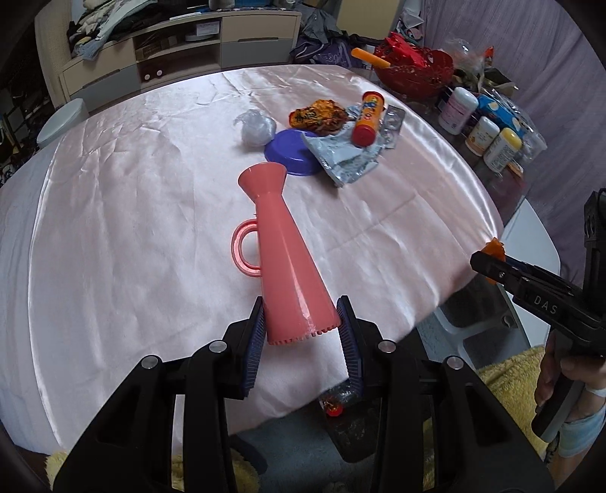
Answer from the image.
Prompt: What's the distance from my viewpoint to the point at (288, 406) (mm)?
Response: 137 mm

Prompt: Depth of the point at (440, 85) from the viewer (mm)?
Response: 375 mm

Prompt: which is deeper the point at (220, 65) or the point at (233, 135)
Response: The point at (220, 65)

